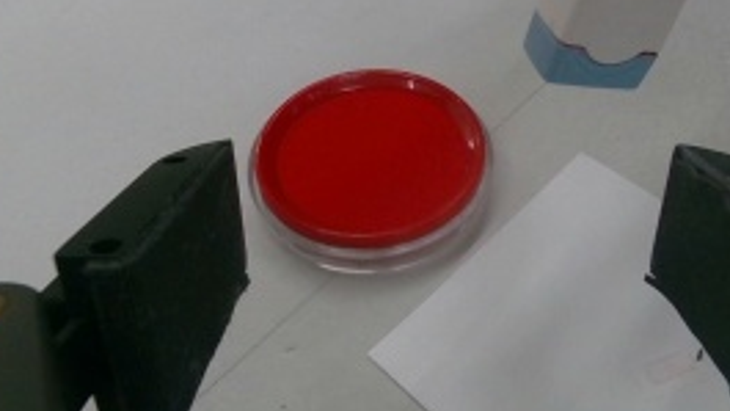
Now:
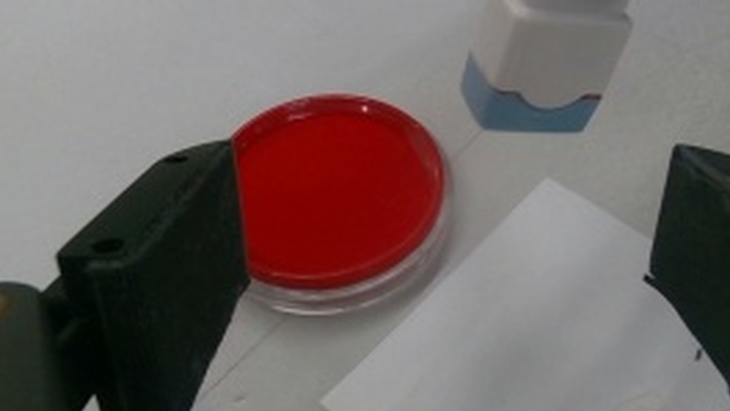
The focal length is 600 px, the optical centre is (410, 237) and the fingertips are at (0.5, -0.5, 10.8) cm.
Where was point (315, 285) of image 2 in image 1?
[363, 244]
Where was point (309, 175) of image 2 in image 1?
[355, 143]
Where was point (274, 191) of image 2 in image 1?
[321, 158]
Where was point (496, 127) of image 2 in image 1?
[559, 80]
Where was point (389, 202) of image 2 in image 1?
[433, 170]
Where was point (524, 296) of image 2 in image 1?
[560, 262]
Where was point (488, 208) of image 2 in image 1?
[526, 179]
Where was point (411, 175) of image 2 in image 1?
[453, 146]
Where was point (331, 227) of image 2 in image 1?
[378, 192]
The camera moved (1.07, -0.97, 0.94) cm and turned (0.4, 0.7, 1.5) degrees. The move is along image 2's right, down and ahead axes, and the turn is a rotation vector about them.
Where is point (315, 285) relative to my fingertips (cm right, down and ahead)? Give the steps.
Same point in image 1: (363, 244)
Lens distortion: small
With the camera's turn undone = (363, 244) rotated by (-0.4, -0.7, -1.5) degrees = (356, 250)
Disparity in x = 356 − 315 = 41 px
Pixels from centre = 356 − 410 = -54 px
Depth = (focal length × move right − pixels from centre × move ahead) / disparity = (600 × 1.07 − (-54) × 0.94) / 41 = (642 − (-50.76)) / 41 = 692.76 / 41 = 16.9 cm
Right of the camera = (x − centre x) × depth / focal length = (315 − 410) × 16.9 / 600 = -2.7 cm
Down from the camera = (y − centre y) × depth / focal length = (285 − 237) × 16.9 / 600 = 1.4 cm
From the fingertips = (right, down, depth) − fingertips = (-2.7, 1.4, 16.9) − (0.5, -0.5, 10.8) = (-3.2, 1.9, 6.1) cm
Between the fingers? no
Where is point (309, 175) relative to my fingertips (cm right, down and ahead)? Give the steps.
Same point in image 1: (355, 143)
Lens distortion: small
With the camera's turn undone = (355, 143) rotated by (-0.4, -0.7, -1.5) degrees = (345, 149)
Disparity in x = 345 − 309 = 36 px
Pixels from centre = 345 − 410 = -65 px
Depth = (focal length × move right − pixels from centre × move ahead) / disparity = (600 × 1.07 − (-65) × 0.94) / 36 = (642 − (-61.1)) / 36 = 703.1 / 36 = 19.5 cm
Right of the camera = (x − centre x) × depth / focal length = (309 − 410) × 19.5 / 600 = -3.3 cm
Down from the camera = (y − centre y) × depth / focal length = (175 − 237) × 19.5 / 600 = -2.0 cm
From the fingertips = (right, down, depth) − fingertips = (-3.3, -2.0, 19.5) − (0.5, -0.5, 10.8) = (-3.8, -1.5, 8.7) cm
Between the fingers? no
